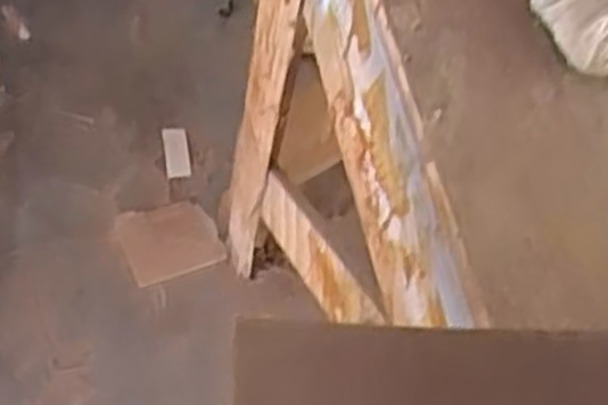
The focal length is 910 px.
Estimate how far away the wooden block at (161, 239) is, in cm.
153.4
